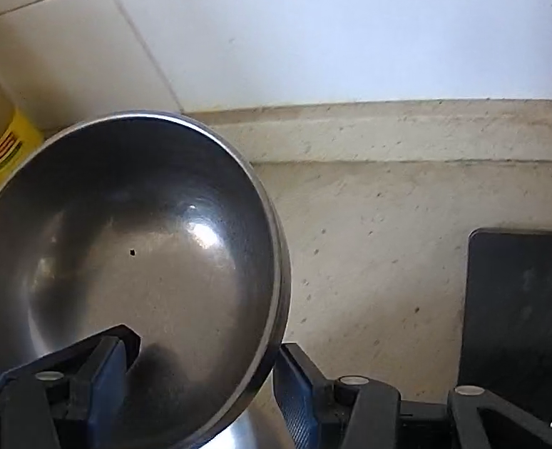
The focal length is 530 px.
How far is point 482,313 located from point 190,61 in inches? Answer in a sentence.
Point 190,61 lies at a distance from point 482,313 of about 10 inches.
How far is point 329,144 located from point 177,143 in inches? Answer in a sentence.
Point 177,143 lies at a distance from point 329,144 of about 9 inches.
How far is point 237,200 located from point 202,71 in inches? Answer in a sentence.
Point 202,71 lies at a distance from point 237,200 of about 9 inches.
